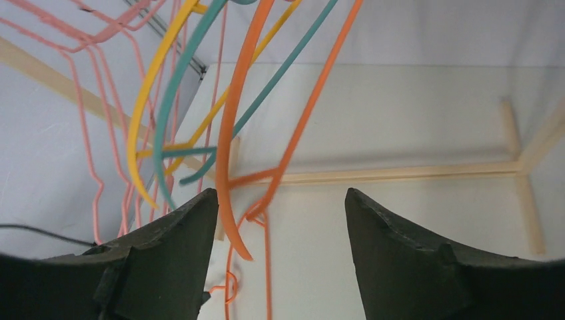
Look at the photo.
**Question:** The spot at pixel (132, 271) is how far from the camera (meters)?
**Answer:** 0.06 meters

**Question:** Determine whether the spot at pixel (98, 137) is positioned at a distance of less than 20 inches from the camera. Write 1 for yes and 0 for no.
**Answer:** 0

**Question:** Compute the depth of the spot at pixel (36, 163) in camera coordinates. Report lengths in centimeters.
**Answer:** 66 centimeters

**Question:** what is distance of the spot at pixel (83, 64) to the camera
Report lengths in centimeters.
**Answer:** 71 centimeters

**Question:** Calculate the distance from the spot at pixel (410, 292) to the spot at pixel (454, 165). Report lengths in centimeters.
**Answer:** 55 centimeters

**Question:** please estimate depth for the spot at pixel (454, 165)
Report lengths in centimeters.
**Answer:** 54 centimeters

